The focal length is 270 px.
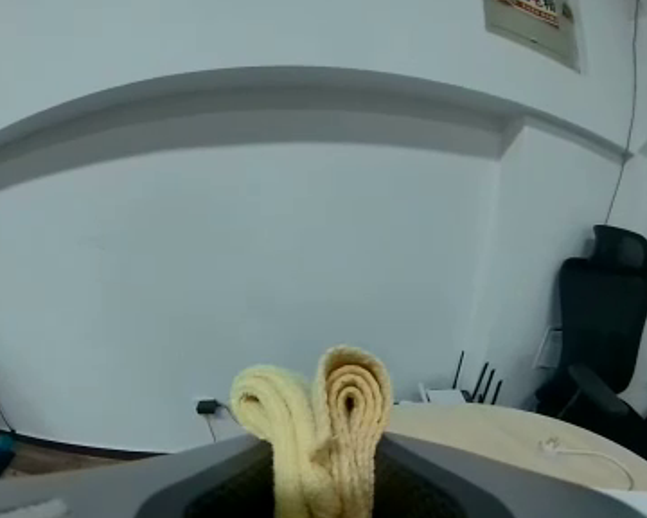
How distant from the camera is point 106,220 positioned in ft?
2.546

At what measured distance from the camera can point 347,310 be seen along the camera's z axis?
0.933 m

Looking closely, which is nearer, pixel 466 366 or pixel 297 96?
pixel 297 96

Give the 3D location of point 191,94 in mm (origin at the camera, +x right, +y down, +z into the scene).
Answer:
(-388, -498, 726)

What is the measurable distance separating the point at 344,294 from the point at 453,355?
568 millimetres

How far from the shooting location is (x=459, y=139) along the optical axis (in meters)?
0.843

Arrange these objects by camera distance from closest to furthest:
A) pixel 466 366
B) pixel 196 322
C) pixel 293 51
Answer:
pixel 293 51 → pixel 196 322 → pixel 466 366

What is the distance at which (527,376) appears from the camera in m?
0.978

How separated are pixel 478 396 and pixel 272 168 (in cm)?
115.3

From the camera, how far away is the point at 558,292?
88.7cm

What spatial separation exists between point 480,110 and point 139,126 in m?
1.080

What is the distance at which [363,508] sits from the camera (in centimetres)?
7.2

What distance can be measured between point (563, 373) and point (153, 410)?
1.672 metres

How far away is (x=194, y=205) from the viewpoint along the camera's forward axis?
80.9cm

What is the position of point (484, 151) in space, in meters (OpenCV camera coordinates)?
(0.555, -0.391, 0.858)

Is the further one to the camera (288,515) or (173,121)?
(173,121)

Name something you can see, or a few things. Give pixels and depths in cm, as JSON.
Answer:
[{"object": "yellow cloth", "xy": [319, 446], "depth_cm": 7.5}]

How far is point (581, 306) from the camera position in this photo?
2.556ft
